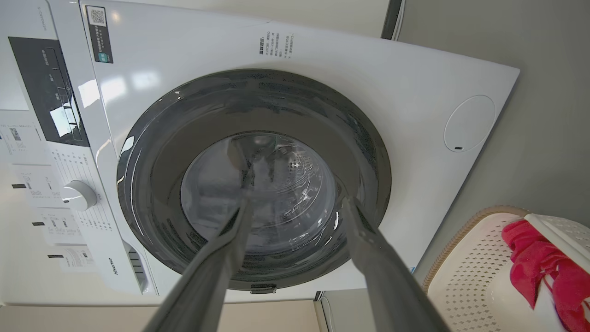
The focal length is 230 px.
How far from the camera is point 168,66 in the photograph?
257 mm

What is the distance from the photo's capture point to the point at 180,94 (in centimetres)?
26.0

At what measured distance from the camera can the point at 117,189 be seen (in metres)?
0.30

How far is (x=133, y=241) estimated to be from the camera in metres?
0.37

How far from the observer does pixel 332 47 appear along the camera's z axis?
26.7 centimetres

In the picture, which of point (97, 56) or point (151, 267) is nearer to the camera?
point (97, 56)

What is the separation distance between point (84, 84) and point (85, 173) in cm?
12.6

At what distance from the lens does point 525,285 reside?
0.967 ft

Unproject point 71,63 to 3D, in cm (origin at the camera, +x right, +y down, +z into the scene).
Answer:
(-25.7, -11.8, 24.4)

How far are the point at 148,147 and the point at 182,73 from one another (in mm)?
104

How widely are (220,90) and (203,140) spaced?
2.80 inches

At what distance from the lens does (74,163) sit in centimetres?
29.8

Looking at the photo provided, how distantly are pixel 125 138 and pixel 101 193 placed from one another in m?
0.10

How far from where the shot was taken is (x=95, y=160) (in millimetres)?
298

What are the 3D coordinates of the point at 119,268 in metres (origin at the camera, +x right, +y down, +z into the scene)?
(-0.317, 0.184, 0.395)

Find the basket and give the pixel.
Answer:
[469, 257]

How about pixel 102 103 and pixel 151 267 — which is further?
pixel 151 267
